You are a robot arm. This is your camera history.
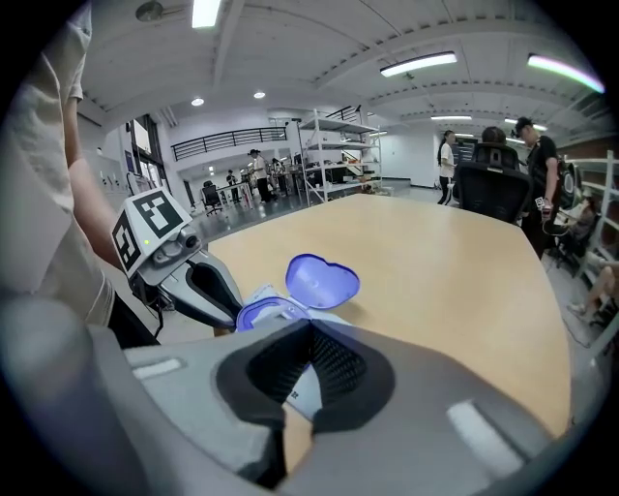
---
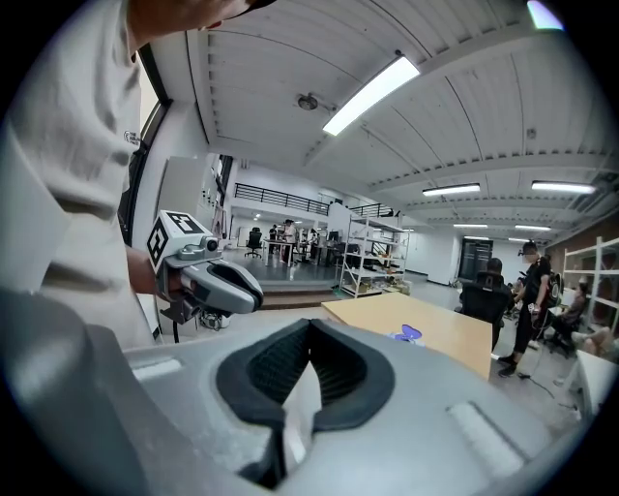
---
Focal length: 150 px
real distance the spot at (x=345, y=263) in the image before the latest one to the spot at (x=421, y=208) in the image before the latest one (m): 0.558
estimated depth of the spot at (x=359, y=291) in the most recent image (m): 3.418
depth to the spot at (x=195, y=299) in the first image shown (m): 0.145
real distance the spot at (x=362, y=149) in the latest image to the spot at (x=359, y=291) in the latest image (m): 3.081
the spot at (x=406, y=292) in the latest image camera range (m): 3.613
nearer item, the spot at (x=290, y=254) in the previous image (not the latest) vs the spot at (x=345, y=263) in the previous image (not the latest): spot at (x=345, y=263) in the previous image (not the latest)
